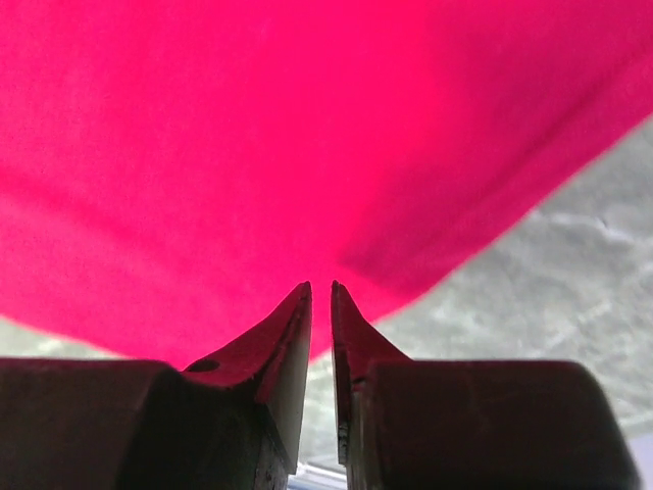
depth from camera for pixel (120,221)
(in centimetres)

16.3

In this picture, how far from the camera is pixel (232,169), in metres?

0.143

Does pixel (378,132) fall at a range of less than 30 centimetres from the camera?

yep

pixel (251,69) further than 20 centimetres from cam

nope

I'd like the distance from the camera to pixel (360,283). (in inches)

7.1

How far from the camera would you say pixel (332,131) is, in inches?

5.1

